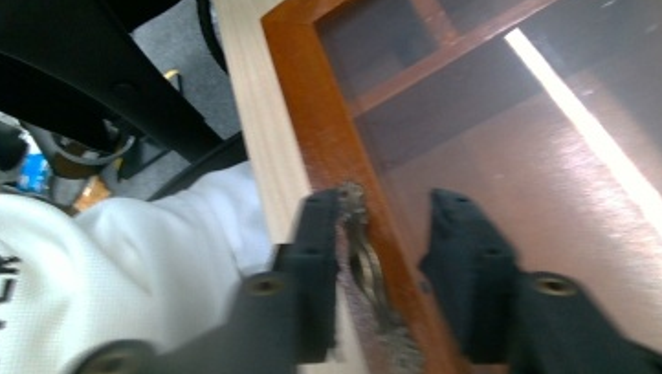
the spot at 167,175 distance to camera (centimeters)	153
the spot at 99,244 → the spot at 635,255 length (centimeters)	31
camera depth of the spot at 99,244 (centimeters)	29
